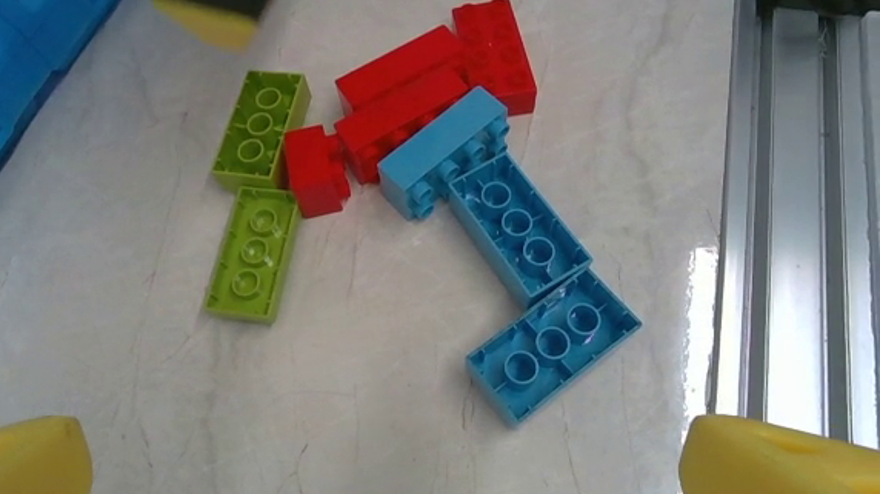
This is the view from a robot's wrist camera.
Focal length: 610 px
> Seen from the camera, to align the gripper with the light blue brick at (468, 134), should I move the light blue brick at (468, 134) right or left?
left
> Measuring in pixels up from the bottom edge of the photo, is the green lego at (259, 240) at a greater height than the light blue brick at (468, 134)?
no
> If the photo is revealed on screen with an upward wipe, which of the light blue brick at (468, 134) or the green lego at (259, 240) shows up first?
the green lego
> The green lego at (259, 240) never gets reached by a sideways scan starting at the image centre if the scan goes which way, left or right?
right
